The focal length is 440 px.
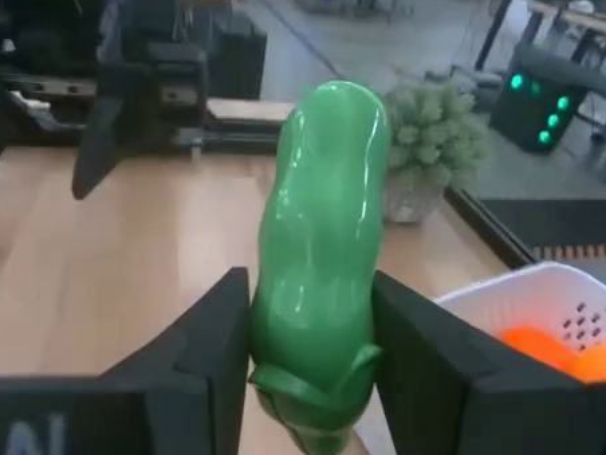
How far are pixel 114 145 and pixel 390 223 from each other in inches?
13.33

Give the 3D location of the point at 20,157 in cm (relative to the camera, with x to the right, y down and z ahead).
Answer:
(-32.2, -8.0, 46.6)

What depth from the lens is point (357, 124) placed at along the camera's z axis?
0.10 m

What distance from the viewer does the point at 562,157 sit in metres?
3.15

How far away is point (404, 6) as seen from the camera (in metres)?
4.96

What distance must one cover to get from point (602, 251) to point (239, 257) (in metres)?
2.37

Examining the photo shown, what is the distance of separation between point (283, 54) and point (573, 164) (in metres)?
2.51

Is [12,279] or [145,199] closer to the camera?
[12,279]

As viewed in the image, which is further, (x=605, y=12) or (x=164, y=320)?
(x=605, y=12)

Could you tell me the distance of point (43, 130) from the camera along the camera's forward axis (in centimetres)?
48.7

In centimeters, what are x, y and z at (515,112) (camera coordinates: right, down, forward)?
(151.8, -83.0, 324.8)

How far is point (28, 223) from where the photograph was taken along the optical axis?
15.10 inches

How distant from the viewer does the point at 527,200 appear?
2.53 m

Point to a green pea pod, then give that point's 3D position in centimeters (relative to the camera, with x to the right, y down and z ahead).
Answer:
(321,254), at (0.4, 0.6, 9.6)

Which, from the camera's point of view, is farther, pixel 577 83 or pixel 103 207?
pixel 577 83

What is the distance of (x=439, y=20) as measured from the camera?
484.5 centimetres

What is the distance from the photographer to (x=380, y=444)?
0.869 ft

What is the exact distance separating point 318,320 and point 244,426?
21.7 cm
